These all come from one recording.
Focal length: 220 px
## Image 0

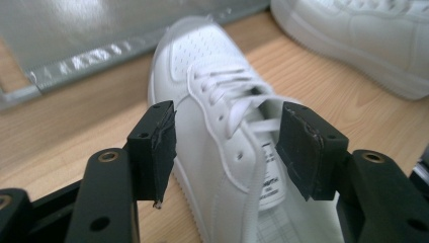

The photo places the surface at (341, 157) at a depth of 3.1 inches.
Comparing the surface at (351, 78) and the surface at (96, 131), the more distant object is the surface at (351, 78).
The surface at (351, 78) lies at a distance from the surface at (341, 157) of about 12.1 inches.
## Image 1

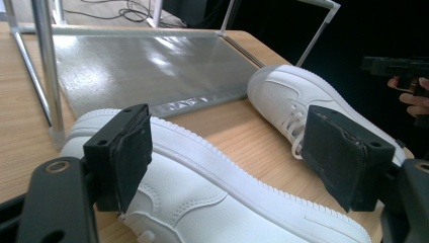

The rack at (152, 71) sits 15.7 inches from the camera.
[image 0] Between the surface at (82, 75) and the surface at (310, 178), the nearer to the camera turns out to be the surface at (310, 178).
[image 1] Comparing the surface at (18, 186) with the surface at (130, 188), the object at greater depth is the surface at (18, 186).
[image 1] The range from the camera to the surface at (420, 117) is 14.3 inches.
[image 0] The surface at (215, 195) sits 5.0 inches from the camera.
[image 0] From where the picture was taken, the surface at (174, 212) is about 7.4 inches away.
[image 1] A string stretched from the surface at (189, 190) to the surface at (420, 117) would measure 16.4 inches.
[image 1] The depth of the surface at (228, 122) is 14.5 inches.
